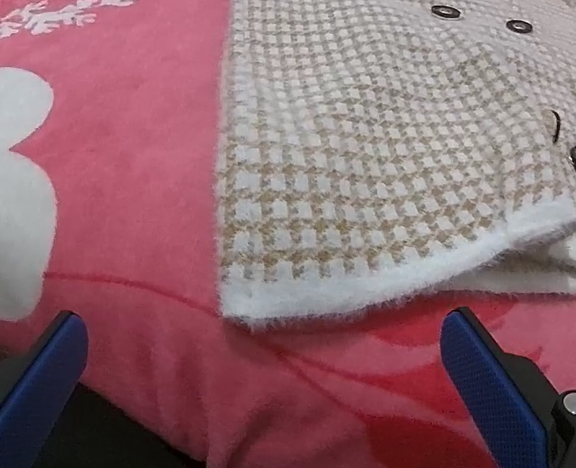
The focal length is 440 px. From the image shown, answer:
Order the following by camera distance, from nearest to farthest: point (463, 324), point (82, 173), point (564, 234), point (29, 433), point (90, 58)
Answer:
1. point (29, 433)
2. point (463, 324)
3. point (564, 234)
4. point (82, 173)
5. point (90, 58)

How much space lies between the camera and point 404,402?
18.4 centimetres

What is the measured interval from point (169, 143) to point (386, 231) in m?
0.128

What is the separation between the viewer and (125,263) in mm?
206

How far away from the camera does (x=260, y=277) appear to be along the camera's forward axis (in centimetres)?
18.4

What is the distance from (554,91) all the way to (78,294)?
35.7 cm

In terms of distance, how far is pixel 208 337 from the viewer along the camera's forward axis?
0.195 meters

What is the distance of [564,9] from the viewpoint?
1.442 feet

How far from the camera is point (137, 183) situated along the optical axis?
0.732 ft

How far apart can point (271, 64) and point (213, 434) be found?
0.751ft

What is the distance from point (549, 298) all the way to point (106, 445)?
0.785 feet

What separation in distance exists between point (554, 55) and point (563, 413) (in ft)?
1.237

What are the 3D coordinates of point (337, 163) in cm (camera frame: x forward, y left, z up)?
(21.3, -2.4, 3.4)

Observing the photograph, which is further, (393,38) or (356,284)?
(393,38)

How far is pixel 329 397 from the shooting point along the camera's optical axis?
0.614 feet

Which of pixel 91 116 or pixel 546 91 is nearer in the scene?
pixel 91 116

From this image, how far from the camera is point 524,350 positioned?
7.57 inches

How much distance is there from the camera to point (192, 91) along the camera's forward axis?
0.867 ft

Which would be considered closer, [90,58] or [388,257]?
[388,257]

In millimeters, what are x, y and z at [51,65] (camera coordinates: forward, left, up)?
(269, 170, 119)

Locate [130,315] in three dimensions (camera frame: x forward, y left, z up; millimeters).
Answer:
(201, 74, -40)

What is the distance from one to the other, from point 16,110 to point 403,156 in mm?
242

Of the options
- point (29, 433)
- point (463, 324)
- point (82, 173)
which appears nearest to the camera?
point (29, 433)
